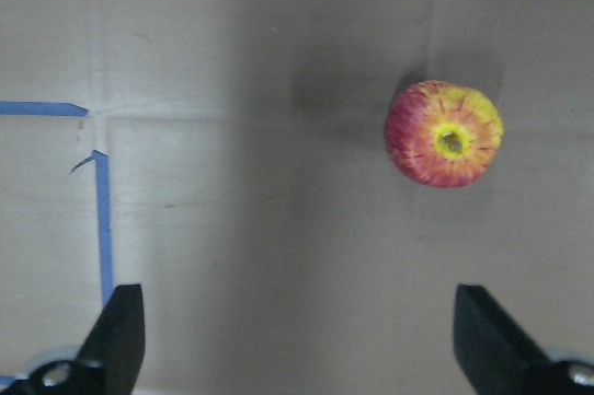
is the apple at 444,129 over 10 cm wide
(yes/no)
No
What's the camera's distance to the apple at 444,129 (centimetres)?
Approximately 33.8 cm
